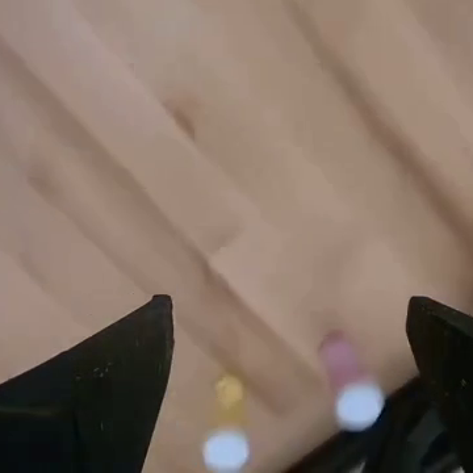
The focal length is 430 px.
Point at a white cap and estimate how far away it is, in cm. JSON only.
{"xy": [360, 400], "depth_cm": 23.7}
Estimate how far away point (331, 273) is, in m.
0.283
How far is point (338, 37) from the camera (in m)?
0.239
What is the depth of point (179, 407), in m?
0.310
